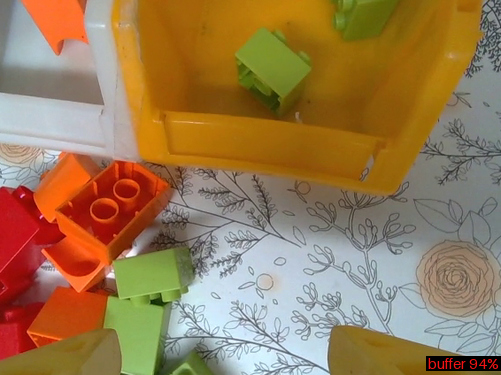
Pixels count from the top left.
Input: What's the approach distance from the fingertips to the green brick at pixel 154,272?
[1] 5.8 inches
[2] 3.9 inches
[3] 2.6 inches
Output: 3
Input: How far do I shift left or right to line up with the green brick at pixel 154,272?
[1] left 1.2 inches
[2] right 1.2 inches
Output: 1
